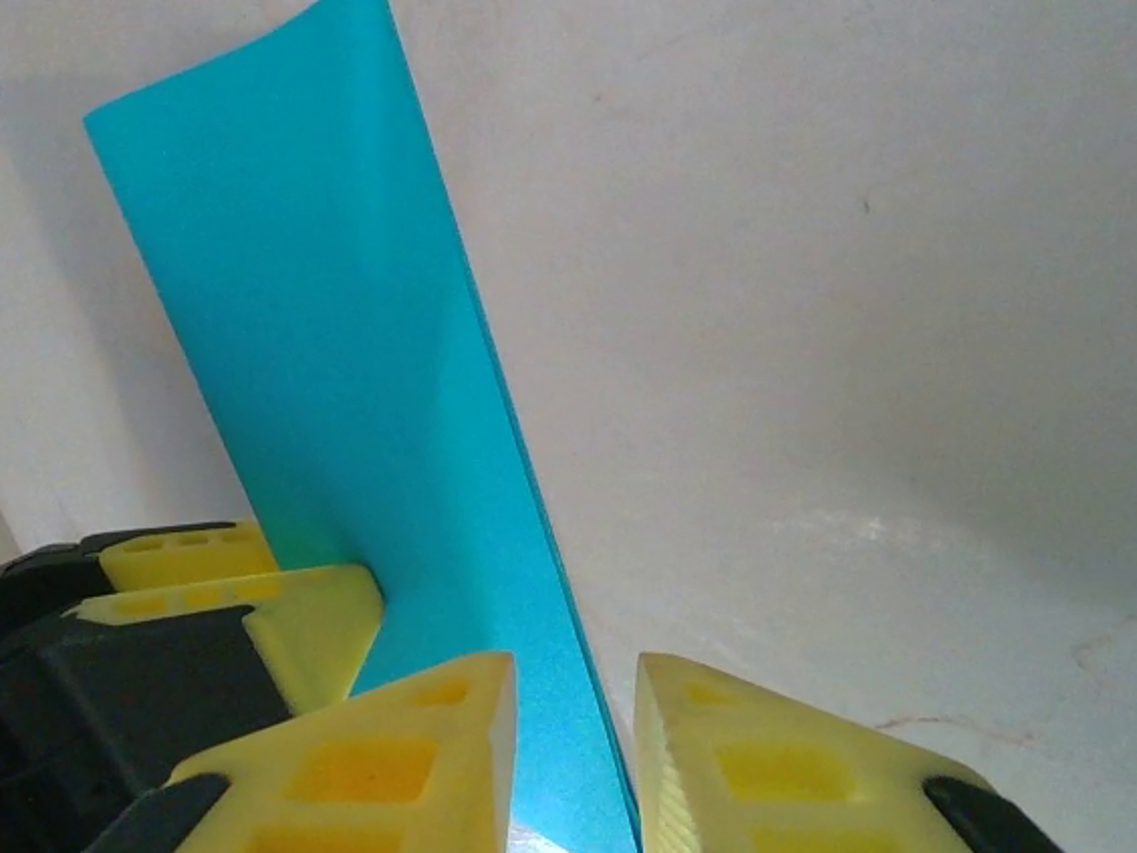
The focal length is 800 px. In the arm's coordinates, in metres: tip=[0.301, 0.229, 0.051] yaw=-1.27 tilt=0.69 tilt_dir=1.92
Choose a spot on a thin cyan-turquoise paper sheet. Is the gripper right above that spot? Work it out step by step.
Thin cyan-turquoise paper sheet: at (275, 176)
Spot straight below the gripper: (741, 534)
Error right in the picture ≈ -0.112 m
Error up in the picture ≈ 0.038 m
Picture right, in the arm's axes = (cos(yaw), sin(yaw)) = (cos(-1.27), sin(-1.27)) = (0.296, -0.955)
Picture up, in the arm's axes = (-sin(yaw), cos(yaw)) = (0.955, 0.296)
Move = error right × picture right + error up × picture up = -0.112 × (0.296, -0.955) + 0.038 × (0.955, 0.296) = (0.003, 0.118) m
New position = tip + move = (0.301, 0.229) + (0.003, 0.118) = (0.304, 0.347) m
Length of the move = √(0.003² + 0.118²) = 0.118 m
Lined up (within 0.02 m)? 0.118 ≥ 0.02, so no
